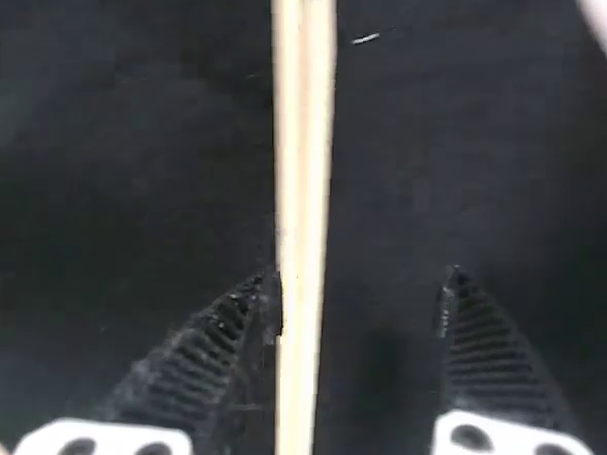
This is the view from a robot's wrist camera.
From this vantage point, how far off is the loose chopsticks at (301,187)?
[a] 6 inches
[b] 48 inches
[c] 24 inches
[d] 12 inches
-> [a] 6 inches
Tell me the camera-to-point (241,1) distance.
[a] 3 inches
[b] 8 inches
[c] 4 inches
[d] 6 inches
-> [d] 6 inches
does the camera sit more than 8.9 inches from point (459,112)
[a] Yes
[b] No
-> [b] No
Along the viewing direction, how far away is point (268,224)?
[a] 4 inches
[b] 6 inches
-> [b] 6 inches
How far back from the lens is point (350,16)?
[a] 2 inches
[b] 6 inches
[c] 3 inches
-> [b] 6 inches
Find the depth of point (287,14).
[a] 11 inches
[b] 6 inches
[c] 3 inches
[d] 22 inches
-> [b] 6 inches
